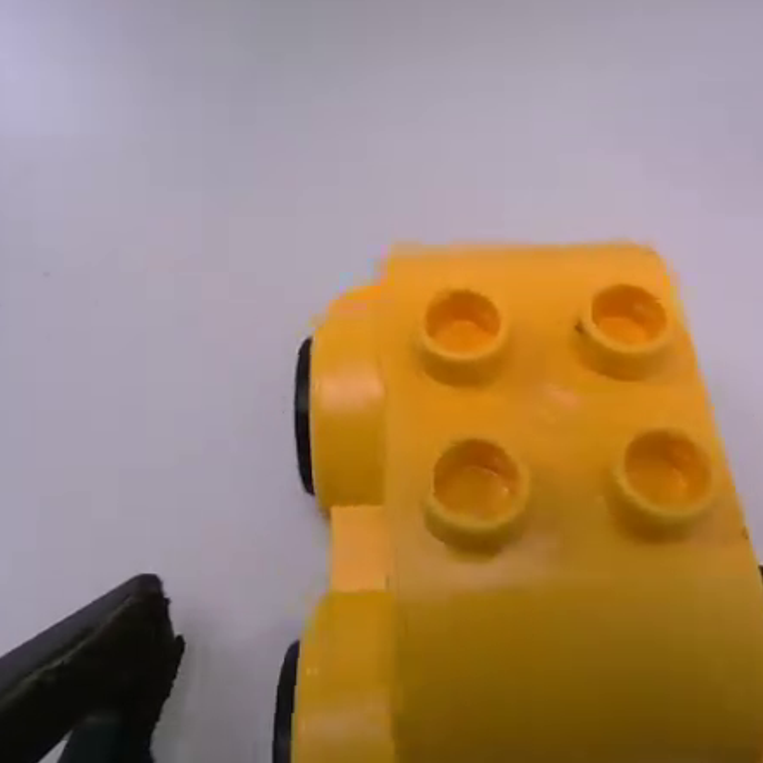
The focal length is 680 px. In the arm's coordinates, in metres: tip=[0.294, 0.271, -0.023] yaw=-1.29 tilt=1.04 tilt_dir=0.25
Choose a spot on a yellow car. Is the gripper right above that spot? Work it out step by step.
Yellow car: pixel (569, 646)
Spot straight below the gripper: (456, 610)
Error right in the picture ≈ 0.010 m
Error up in the picture ≈ -0.010 m
Picture right, in the arm's axes = (cos(yaw), sin(yaw)) = (cos(-1.29), sin(-1.29)) = (0.277, -0.961)
Picture up, in the arm's axes = (-sin(yaw), cos(yaw)) = (0.961, 0.277)
Move = error right · picture right + error up · picture up = 0.010 · (0.277, -0.961) + (-0.010) · (0.961, 0.277) = (-0.007, -0.012) m
New position = tip + move = (0.294, 0.271) + (-0.007, -0.012) = (0.287, 0.259) m
Distance to move = √((-0.007)² + (-0.012)²) = 0.014 m
Lined up (within 0.02 m)? 0.014 < 0.02, so yes
